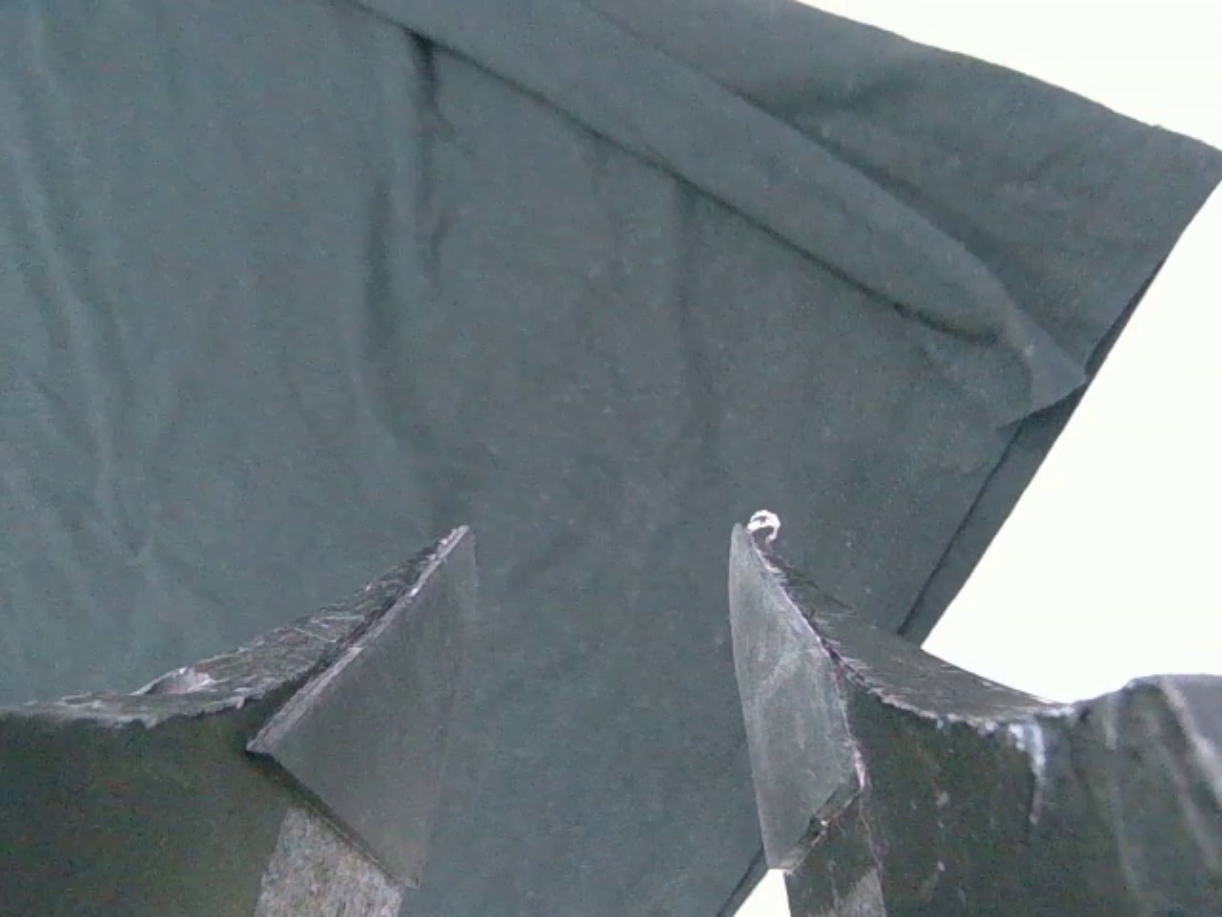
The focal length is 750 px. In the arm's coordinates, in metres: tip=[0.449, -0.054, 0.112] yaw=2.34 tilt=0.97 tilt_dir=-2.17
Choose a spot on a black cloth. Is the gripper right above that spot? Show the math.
Black cloth: at (592, 281)
Spot straight below the gripper: (702, 531)
Gap right in the image ~ -0.037 m
Gap up in the image ~ 0.084 m
Image right, in the arm's axes = (cos(yaw), sin(yaw)) = (cos(2.34), sin(2.34)) = (-0.696, 0.718)
Image up, in the arm's axes = (-sin(yaw), cos(yaw)) = (-0.718, -0.696)
Move = gap right * image right + gap up * image up = -0.037 * (-0.696, 0.718) + 0.084 * (-0.718, -0.696) = (-0.035, -0.085) m
New position = tip + move = (0.449, -0.054) + (-0.035, -0.085) = (0.414, -0.139) m
Distance to move = sqrt((-0.035)**2 + (-0.085)**2) = 0.092 m
Lined up (within 0.02 m)? 0.092 >= 0.02, so no
